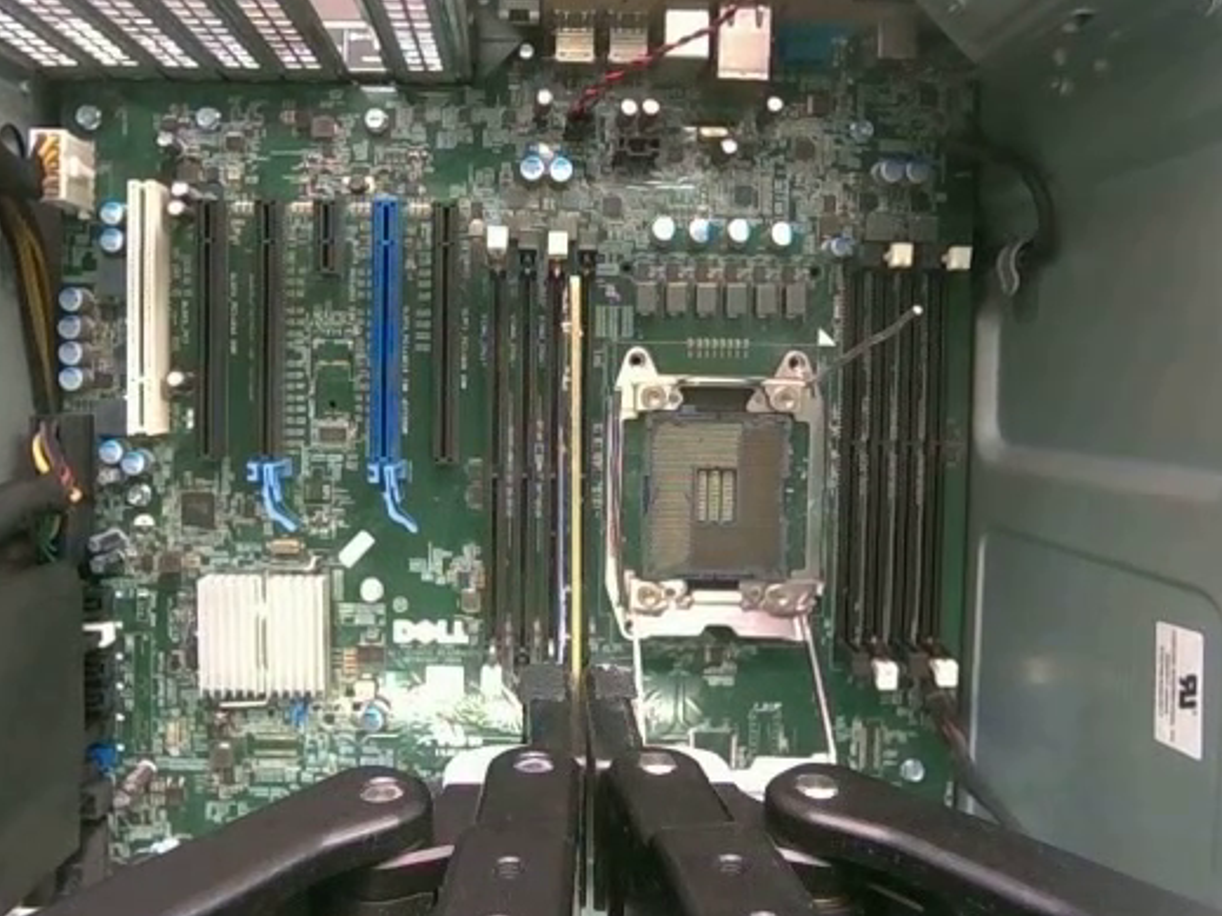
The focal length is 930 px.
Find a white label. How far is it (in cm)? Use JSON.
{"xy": [1178, 646], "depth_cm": 22.6}
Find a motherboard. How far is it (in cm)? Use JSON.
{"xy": [483, 382], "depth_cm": 32.7}
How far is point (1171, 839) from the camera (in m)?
0.228
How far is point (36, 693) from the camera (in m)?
0.276
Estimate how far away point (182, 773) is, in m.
0.330
